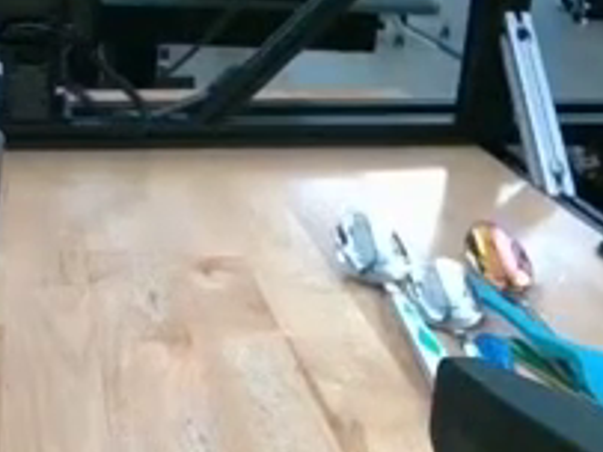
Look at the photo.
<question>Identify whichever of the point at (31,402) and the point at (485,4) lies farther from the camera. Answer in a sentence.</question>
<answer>Of the point at (31,402) and the point at (485,4), the camera is farther from the point at (485,4).</answer>
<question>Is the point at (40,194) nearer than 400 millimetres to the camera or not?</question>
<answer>No</answer>
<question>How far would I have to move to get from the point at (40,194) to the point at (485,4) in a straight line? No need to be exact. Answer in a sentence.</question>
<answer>A straight line from the point at (40,194) to the point at (485,4) would be 376 millimetres long.</answer>
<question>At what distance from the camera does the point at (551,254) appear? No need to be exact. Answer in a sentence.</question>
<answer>The distance from the camera to the point at (551,254) is 617 millimetres.</answer>
